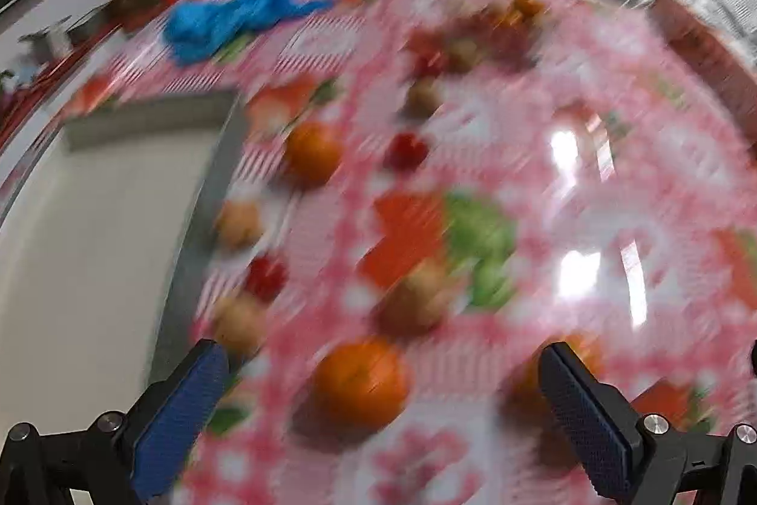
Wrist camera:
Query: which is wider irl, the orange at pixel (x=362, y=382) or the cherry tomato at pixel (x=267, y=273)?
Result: The orange.
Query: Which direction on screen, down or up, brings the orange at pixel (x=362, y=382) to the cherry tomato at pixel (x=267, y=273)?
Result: Up.
